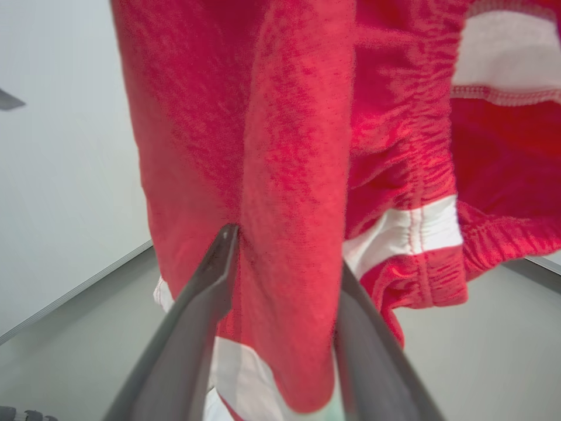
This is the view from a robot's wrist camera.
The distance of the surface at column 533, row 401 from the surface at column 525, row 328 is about 0.129 m.
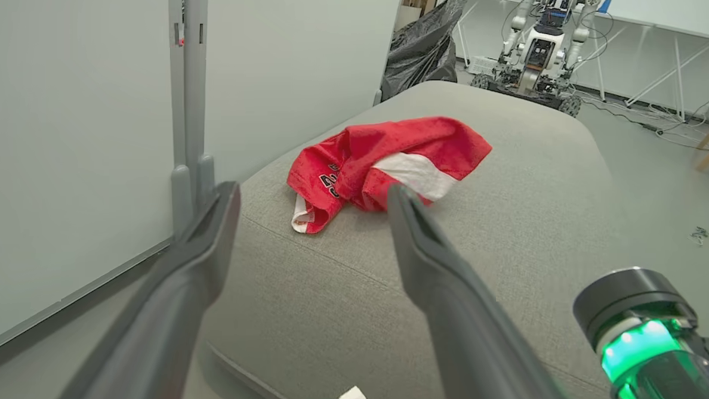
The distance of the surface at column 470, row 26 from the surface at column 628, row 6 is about 1.182 m.
